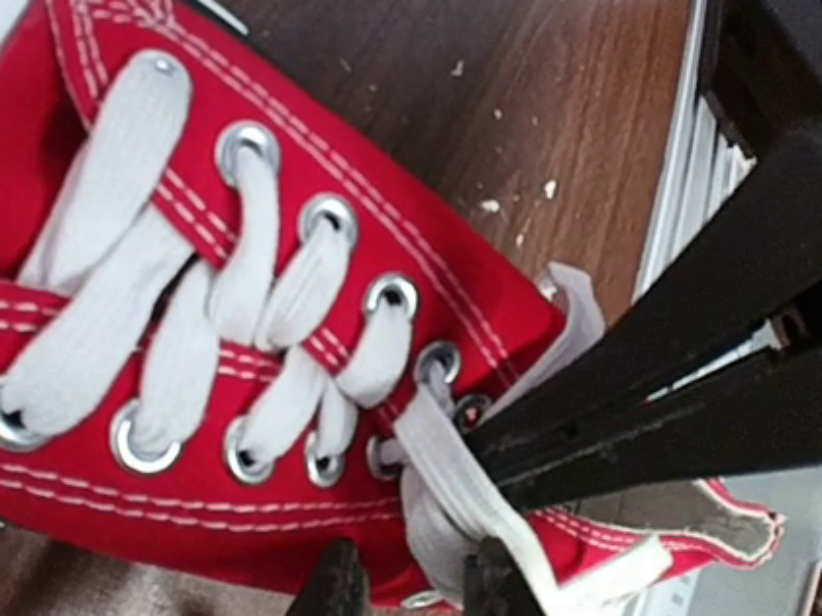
How far is the shoe @ column 104, row 297 displaced vertically from the end effector's aim, in the end effector frame? [cm]
Jog 4.9 centimeters up.
Should the end effector go left or right so it's aligned with the shoe @ column 104, row 297?
The shoe @ column 104, row 297? left.
How much distance separates the camera from the shoe @ column 104, row 297? [cm]
Its depth is about 7.2 centimeters.
